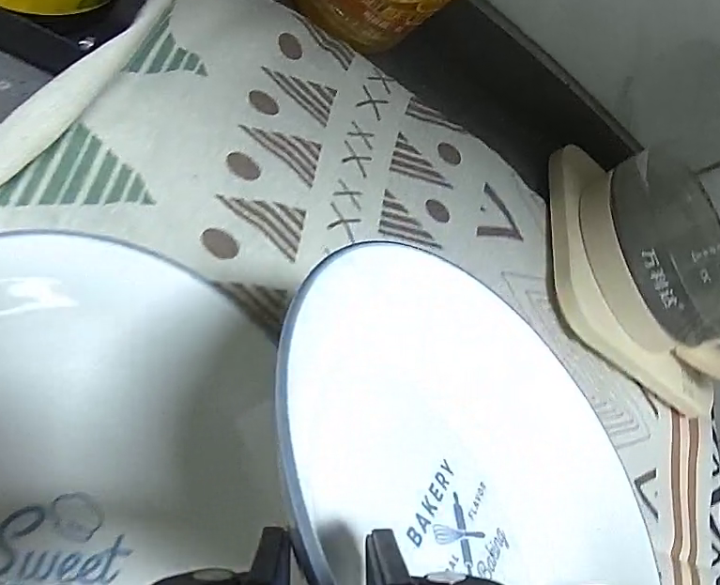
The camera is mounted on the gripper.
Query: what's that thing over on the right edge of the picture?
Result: it's a cream-colored appliance or container with a dark see-through part that has chinese characters on it.
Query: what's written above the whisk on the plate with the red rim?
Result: the rim is actually blue-grey, not red, and the word by the whisk is "bakery".
Query: Which is the closer of the two, the cloth at [341, 167] or the plate at [435, 411]?
Result: plate
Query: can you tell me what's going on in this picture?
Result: a gripper is at the edge of a white dish with a blue-grey rim, next to another white dish on a patterned cloth, with a cream and see-through item off to the side.
